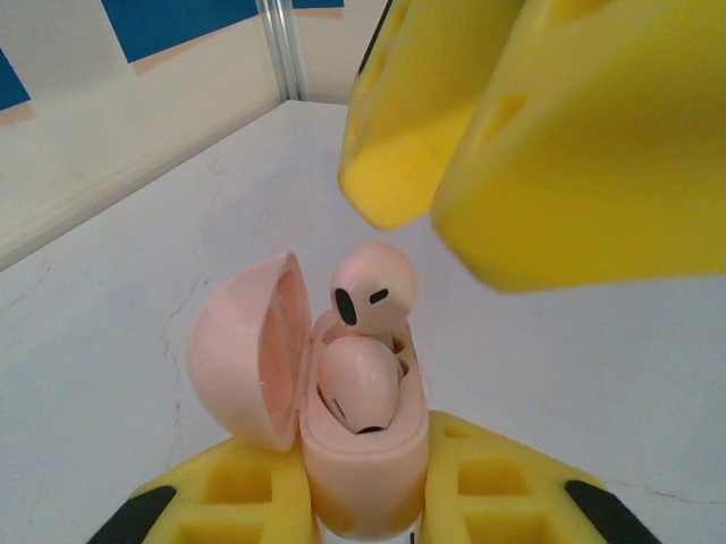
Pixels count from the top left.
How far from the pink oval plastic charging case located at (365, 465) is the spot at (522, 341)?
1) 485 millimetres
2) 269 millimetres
2) 269 millimetres
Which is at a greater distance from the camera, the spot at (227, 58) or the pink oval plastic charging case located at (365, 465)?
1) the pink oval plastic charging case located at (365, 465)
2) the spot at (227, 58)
2) the spot at (227, 58)
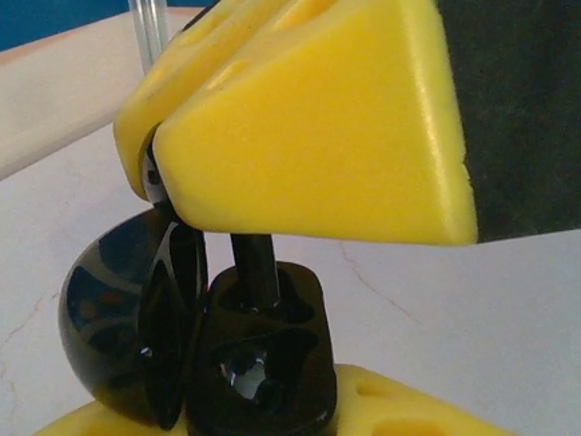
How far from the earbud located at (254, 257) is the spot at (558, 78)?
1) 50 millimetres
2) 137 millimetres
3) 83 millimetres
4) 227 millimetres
1) 50 millimetres
